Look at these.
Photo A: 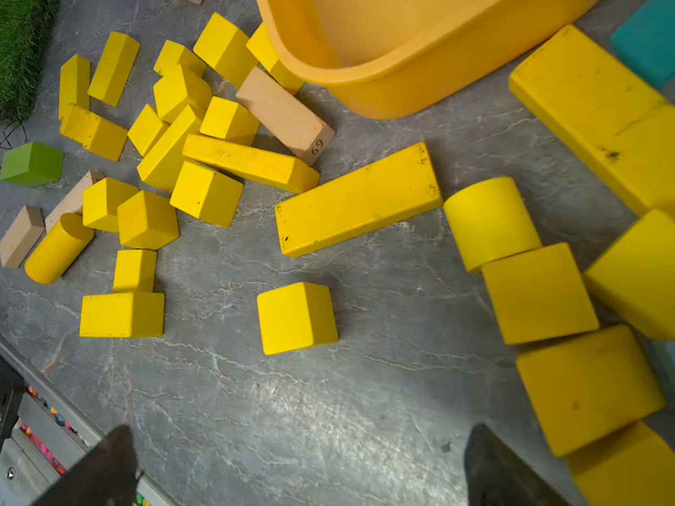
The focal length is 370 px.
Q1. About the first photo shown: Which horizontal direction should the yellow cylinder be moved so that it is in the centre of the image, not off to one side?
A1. left

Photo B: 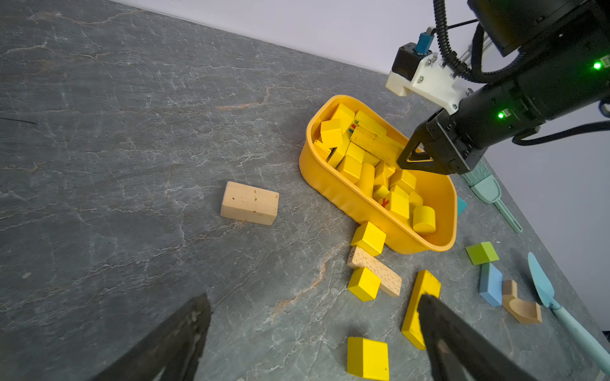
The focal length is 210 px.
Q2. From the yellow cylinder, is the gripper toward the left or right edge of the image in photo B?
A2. left

